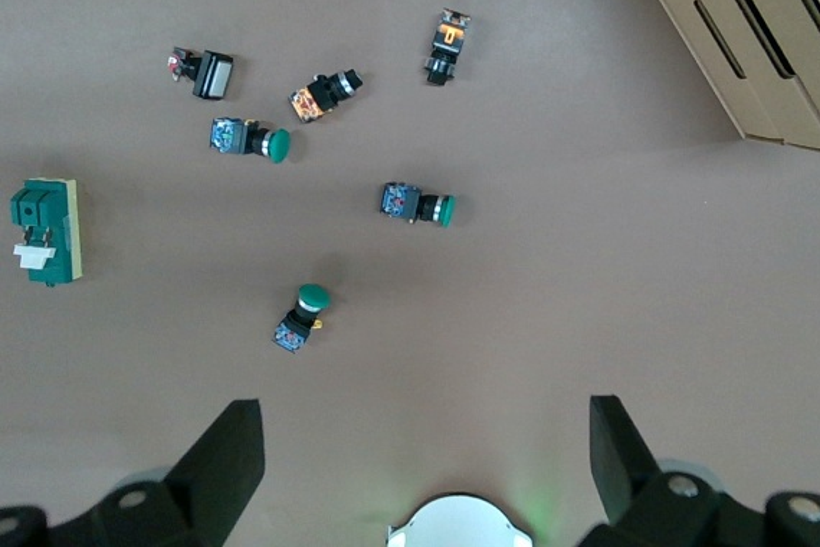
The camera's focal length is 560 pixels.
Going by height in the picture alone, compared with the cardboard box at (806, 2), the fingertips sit lower.
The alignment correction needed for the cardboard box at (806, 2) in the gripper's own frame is 0.24 m right and 0.17 m up.
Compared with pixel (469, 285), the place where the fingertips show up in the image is lower.
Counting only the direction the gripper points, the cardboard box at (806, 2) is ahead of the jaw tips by 0.23 m.
